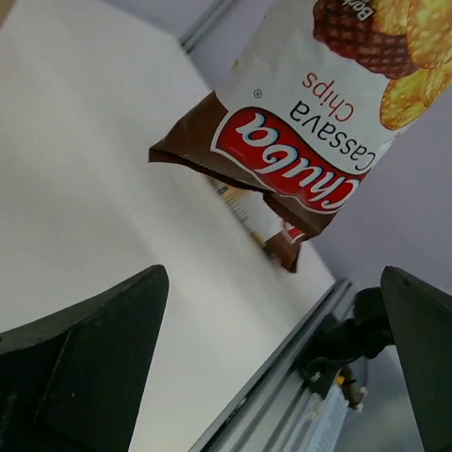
- Determine how far the end effector tips are from the hanging bag @ (x=308, y=132).
(A) 6 inches
(B) 10 inches
- A
